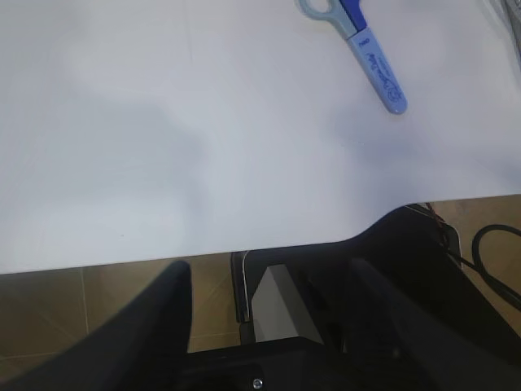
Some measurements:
fingertip-to-scissors distance:
0.242 m
